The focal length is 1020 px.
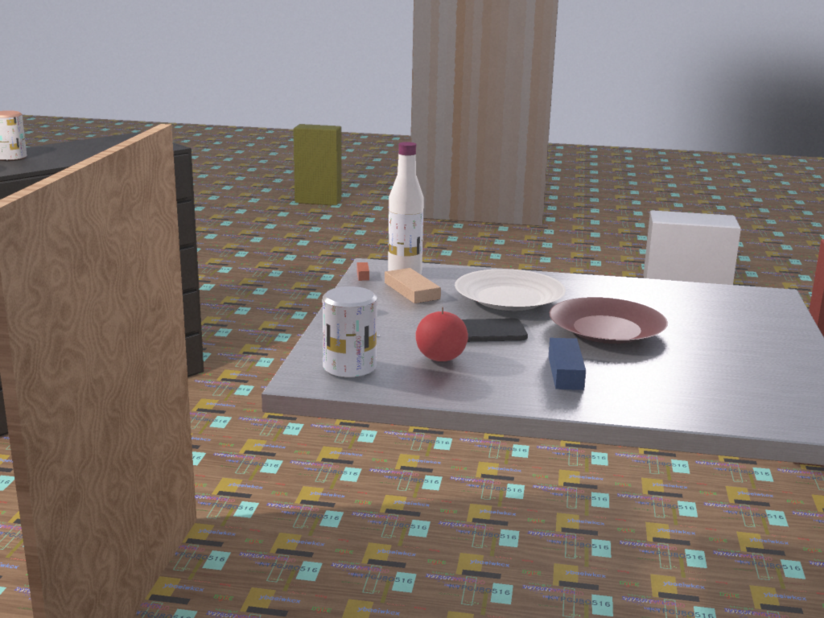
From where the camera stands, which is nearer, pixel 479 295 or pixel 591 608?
pixel 479 295

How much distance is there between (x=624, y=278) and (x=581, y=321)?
9.74 inches

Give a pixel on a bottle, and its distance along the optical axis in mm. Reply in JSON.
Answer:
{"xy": [405, 214], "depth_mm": 1745}

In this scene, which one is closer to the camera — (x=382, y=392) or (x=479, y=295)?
(x=382, y=392)

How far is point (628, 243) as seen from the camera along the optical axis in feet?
13.448

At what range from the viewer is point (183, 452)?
2.053m

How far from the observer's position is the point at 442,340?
1.414m

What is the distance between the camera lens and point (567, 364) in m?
1.381

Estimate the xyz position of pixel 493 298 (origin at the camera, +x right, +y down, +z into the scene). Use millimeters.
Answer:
(135, -17, 1685)

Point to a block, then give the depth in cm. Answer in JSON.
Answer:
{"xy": [566, 364], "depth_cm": 138.1}

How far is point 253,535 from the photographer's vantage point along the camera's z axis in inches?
83.32

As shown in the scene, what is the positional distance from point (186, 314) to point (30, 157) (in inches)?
22.26

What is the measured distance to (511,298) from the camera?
1.687 meters

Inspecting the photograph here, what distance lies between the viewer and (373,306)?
137.3 cm

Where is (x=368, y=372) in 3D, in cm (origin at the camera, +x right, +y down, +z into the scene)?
(-5.9, 8.8, 139.9)

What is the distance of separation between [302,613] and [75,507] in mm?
501

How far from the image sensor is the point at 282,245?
397.2cm

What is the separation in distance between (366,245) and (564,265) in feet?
2.546
